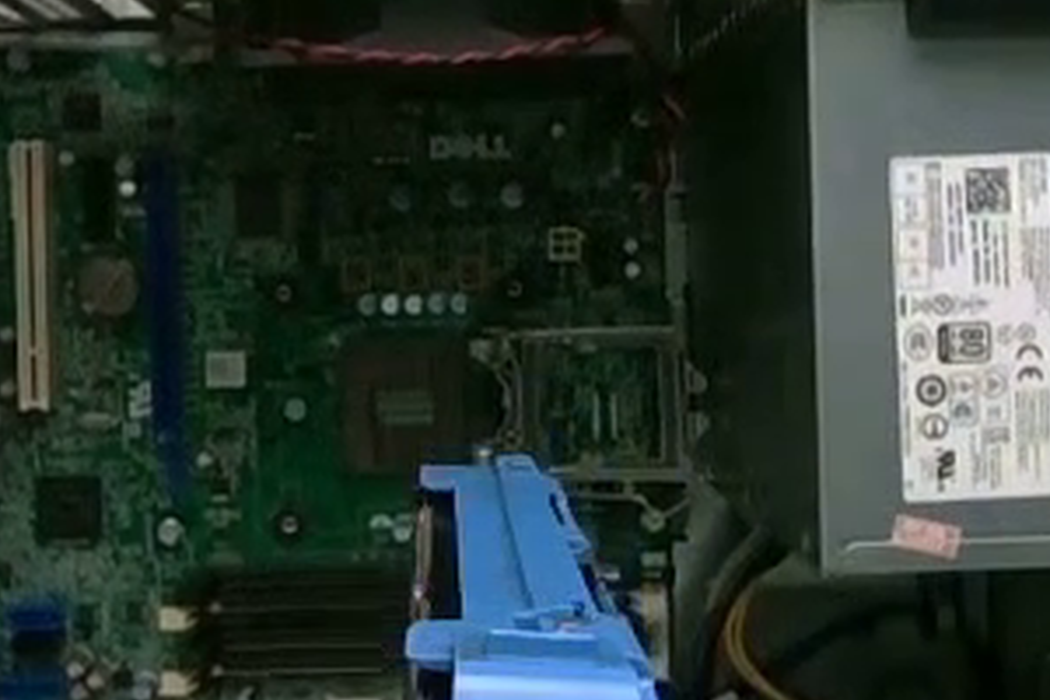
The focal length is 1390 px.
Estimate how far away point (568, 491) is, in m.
0.442
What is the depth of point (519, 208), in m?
0.450
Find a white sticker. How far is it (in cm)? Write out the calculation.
Position in the image: (985, 229)
Edge pixels: (982, 155), (997, 497)
Apparent span = √((997 − 982)² + (497 − 155)²) = 342 px
Actual span ≈ 7.7 cm
Depth = focal length × actual span ÷ apparent span = 1390 × 7.7 ÷ 342 = 31.3 cm
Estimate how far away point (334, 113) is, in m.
0.451
